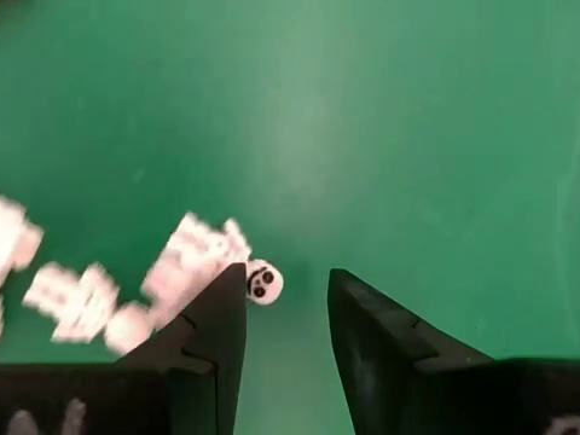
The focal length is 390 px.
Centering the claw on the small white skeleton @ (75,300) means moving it 5.6 centimetres left and 0.2 centimetres down.
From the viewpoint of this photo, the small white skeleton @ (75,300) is 10.5 centimetres away.
